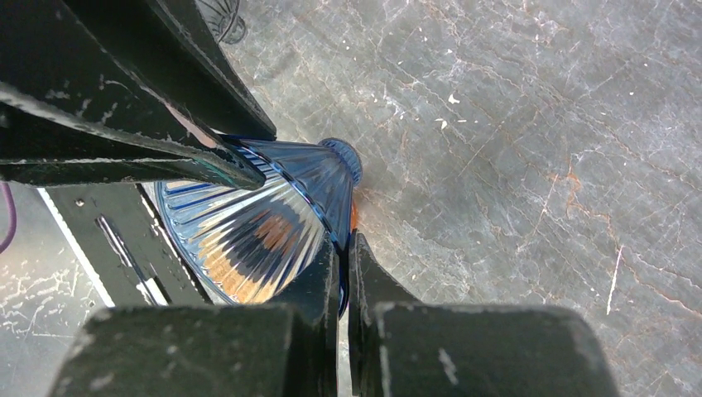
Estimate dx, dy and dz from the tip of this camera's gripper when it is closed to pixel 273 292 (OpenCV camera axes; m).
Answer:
(-0.034, 0.026, 0.016)

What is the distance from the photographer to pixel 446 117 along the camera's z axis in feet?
1.156

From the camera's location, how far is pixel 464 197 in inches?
14.06

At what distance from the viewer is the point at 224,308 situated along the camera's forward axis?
1.30 inches

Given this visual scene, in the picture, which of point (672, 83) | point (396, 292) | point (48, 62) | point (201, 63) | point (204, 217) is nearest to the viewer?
point (48, 62)

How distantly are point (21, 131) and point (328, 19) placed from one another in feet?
1.065

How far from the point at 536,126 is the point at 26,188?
611mm

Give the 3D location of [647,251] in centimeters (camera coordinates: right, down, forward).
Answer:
(27.8, 4.9, 33.0)

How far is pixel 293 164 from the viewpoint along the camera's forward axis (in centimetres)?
13.4

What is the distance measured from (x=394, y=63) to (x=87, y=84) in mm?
323

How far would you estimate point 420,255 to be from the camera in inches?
14.66

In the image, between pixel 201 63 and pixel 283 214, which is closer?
pixel 201 63

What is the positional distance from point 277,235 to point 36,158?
0.319 feet

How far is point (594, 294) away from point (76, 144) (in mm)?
412

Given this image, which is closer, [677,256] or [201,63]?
[201,63]

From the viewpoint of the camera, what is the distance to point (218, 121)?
0.437ft

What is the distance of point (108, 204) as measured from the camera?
1.433 ft

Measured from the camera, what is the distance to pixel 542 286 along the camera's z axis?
1.155 ft

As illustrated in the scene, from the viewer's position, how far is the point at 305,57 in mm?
373

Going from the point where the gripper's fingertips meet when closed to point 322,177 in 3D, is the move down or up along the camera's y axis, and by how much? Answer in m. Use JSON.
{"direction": "up", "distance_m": 0.026}

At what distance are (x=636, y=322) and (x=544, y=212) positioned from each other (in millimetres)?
135

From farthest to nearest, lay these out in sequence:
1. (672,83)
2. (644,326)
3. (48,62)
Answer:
(644,326), (672,83), (48,62)

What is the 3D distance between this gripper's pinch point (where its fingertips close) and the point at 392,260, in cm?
23.9

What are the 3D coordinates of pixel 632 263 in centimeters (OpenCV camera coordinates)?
(26.7, 6.0, 33.4)

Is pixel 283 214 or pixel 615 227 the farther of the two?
pixel 615 227

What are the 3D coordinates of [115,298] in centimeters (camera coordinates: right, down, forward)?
(-29.5, 12.4, 44.8)

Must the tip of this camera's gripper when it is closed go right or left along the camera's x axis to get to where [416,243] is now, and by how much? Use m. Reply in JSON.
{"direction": "right", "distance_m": 0.072}
